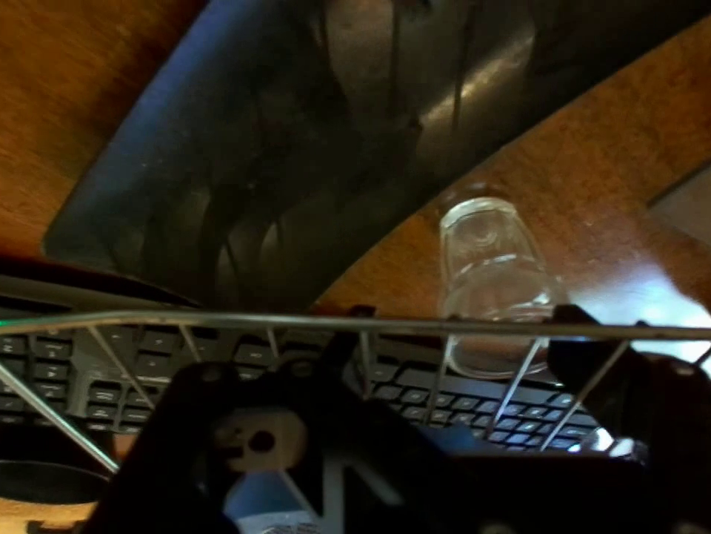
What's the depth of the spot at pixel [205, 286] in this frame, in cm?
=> 21.8 centimeters
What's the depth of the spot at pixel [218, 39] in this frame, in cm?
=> 14.4 centimeters
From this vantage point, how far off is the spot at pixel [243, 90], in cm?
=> 15.6 centimeters
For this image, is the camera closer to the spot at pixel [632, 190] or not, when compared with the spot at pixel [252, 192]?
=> no
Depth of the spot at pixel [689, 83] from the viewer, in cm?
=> 19.2 centimeters
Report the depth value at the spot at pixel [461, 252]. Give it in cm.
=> 21.7 centimeters
